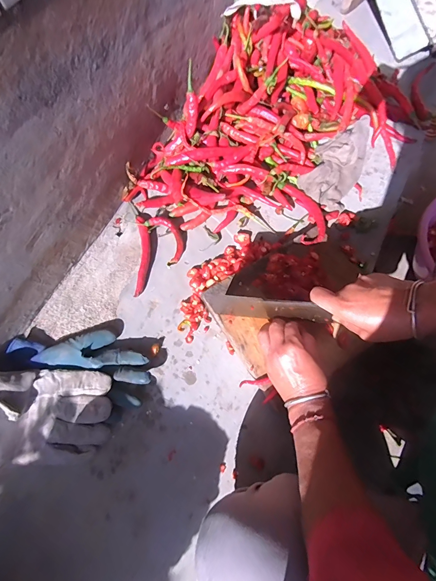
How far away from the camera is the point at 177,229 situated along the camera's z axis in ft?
1.862

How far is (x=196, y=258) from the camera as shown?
566mm

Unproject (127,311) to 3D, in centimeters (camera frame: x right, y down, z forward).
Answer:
(-14.9, 3.5, 53.0)

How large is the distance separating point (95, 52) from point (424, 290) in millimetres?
494

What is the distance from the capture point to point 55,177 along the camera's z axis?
1.458ft

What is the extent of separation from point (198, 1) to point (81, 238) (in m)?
0.466

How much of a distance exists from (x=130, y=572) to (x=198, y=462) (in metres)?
0.144

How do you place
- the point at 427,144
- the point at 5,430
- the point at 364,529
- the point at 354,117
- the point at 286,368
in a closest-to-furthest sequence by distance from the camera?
1. the point at 364,529
2. the point at 286,368
3. the point at 5,430
4. the point at 354,117
5. the point at 427,144

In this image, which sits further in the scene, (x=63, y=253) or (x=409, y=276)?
(x=409, y=276)

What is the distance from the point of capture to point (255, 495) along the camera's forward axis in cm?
34.9

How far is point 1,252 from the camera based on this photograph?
0.421 m

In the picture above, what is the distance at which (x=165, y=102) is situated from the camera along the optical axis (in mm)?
607

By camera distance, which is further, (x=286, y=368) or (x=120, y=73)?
(x=120, y=73)

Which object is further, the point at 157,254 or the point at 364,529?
the point at 157,254

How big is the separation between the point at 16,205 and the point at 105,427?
0.321m

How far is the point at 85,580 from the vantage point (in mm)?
393

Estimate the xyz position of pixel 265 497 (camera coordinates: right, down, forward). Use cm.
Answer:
(5.2, 22.4, 34.9)

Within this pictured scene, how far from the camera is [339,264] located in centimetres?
54.3

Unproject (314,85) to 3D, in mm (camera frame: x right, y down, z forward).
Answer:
(199, -423, 666)

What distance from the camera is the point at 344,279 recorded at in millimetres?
530

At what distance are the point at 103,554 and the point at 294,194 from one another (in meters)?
0.619

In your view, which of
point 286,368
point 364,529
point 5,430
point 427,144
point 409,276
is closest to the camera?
point 364,529

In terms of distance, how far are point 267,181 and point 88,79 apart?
12.40 inches
